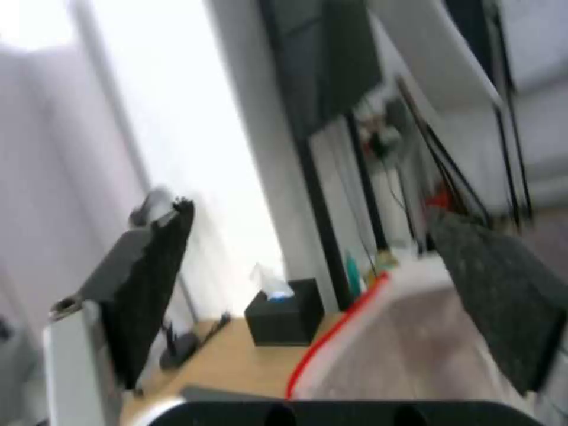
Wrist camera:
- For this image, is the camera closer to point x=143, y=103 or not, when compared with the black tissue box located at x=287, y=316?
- No.
